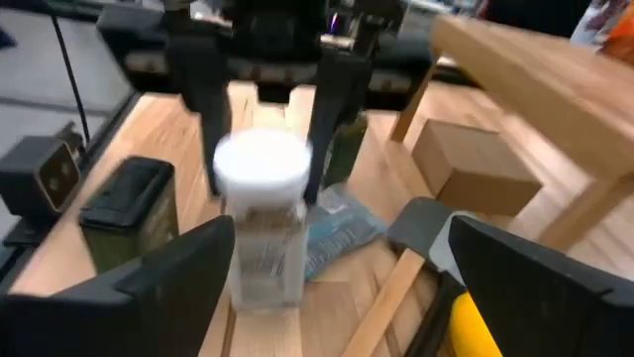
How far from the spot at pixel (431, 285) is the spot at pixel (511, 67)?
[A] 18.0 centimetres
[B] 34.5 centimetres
[A] 18.0 centimetres
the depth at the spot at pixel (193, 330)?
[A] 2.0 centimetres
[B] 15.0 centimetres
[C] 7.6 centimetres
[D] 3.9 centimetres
[C] 7.6 centimetres
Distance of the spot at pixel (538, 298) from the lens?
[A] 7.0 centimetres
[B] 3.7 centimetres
[A] 7.0 centimetres
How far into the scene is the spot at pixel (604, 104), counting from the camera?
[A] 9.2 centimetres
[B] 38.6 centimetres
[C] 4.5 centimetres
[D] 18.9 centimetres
[D] 18.9 centimetres
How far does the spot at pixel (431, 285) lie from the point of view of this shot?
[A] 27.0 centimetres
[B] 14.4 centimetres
[A] 27.0 centimetres
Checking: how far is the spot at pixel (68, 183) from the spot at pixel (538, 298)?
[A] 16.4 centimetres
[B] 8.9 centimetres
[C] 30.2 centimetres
[C] 30.2 centimetres
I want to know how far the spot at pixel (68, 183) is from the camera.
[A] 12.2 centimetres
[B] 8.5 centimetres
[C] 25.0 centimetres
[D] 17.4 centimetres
[C] 25.0 centimetres
